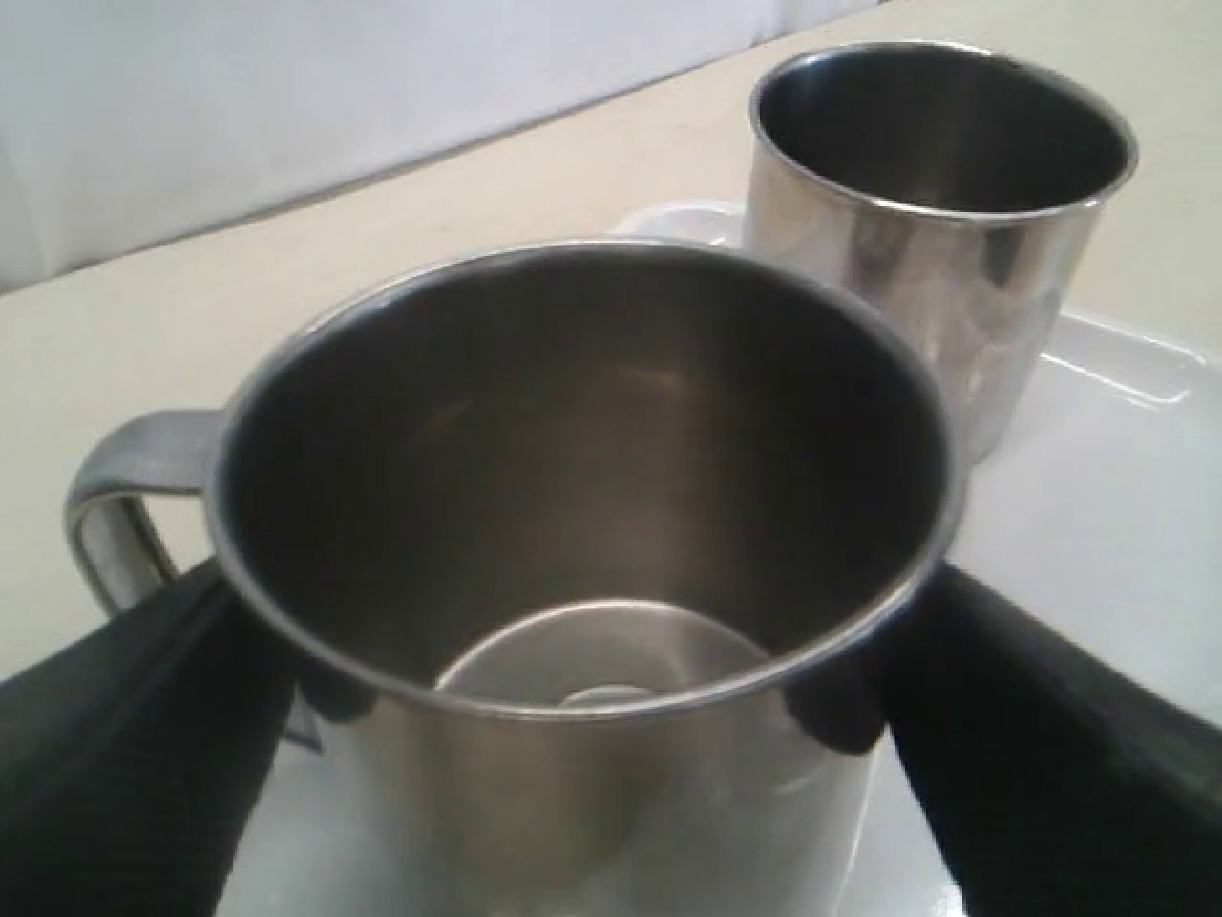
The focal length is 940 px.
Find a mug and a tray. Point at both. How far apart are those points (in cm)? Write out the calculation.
Mug: at (936, 180), depth ≈ 24.2 cm
Tray: at (1093, 524), depth ≈ 22.3 cm
Offset across the image ≈ 9.1 cm
Depth offset = 24.2 − 22.3 = 1.9 cm
Total distance = √(offset across the image² + depth offset²) = √(9.1² + 1.9²) = 9.3 cm
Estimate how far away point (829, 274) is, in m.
0.200
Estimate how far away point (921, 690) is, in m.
0.108
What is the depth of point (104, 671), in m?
0.085
